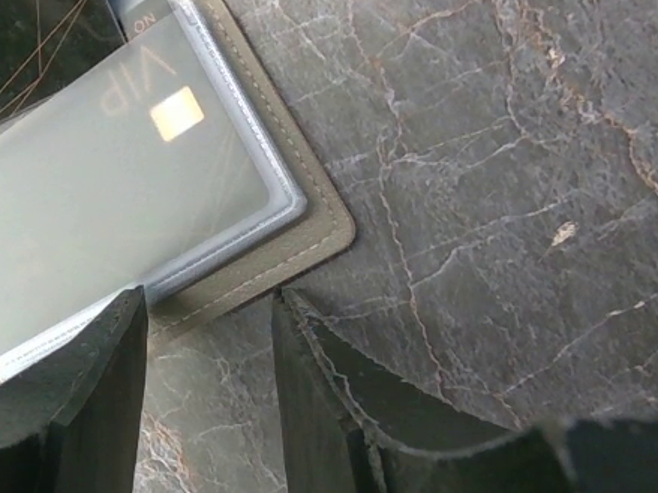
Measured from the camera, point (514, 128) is 140mm away.
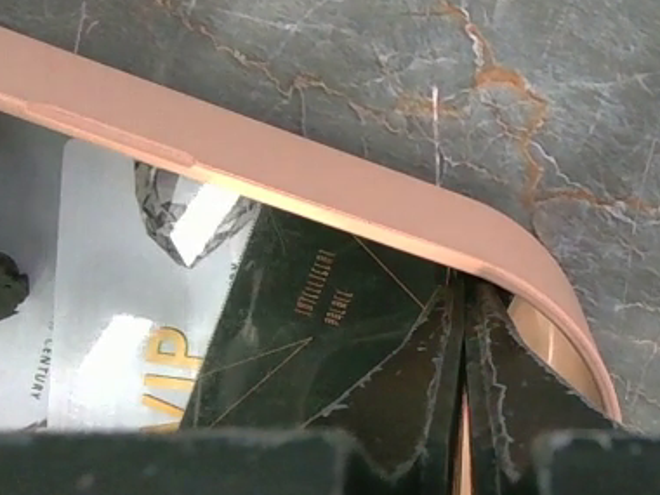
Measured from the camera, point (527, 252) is 130mm away.
